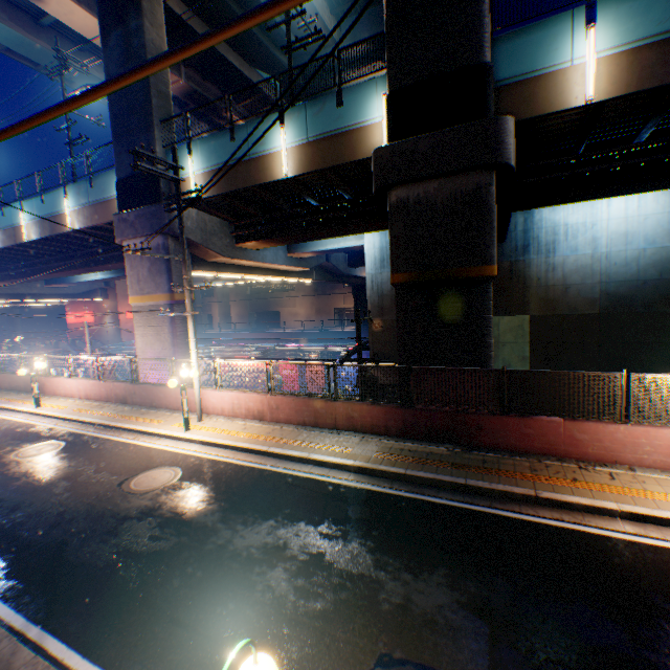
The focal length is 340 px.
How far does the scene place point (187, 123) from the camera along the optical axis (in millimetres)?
15117

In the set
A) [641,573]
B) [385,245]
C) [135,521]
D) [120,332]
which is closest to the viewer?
[641,573]

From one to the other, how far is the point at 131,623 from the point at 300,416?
7.16 m

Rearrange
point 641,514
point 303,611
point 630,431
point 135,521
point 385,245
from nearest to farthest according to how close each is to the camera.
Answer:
1. point 303,611
2. point 641,514
3. point 135,521
4. point 630,431
5. point 385,245

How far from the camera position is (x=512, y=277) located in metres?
18.3

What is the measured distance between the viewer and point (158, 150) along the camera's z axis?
15625 mm

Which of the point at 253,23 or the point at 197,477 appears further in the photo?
the point at 197,477

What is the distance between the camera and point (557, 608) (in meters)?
4.71

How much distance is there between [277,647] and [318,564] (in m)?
1.44

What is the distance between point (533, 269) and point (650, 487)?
13.2 metres

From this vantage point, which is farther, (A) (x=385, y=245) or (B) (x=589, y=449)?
(A) (x=385, y=245)

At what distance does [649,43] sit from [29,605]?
1778 cm

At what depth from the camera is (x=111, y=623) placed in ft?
16.0

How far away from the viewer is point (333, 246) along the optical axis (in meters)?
22.5

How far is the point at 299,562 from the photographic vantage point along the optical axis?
5812mm

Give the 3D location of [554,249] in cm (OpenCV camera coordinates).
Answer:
(1134, -441, 1733)

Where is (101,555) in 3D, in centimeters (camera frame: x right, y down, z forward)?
(-437, 411, 625)

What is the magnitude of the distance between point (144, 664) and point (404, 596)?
140 inches

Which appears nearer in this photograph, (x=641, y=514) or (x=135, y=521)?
(x=641, y=514)

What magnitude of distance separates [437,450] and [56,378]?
65.3ft

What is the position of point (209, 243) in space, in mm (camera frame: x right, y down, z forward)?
(-6512, -4768, 17438)

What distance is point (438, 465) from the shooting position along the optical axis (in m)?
8.45

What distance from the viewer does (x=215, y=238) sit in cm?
1777
